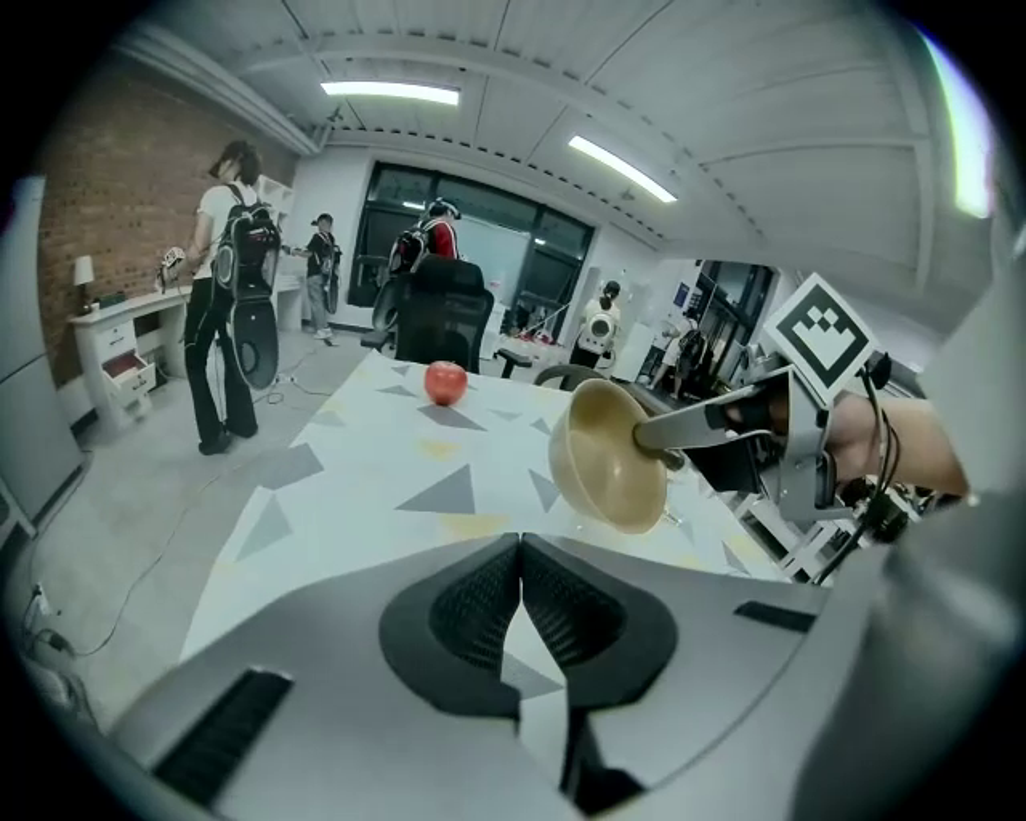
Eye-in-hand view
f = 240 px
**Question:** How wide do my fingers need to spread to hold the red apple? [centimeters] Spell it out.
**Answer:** seven centimetres

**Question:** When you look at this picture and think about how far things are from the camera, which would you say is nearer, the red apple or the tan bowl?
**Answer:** the tan bowl

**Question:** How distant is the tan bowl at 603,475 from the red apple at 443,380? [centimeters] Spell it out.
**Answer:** thirty-one centimetres

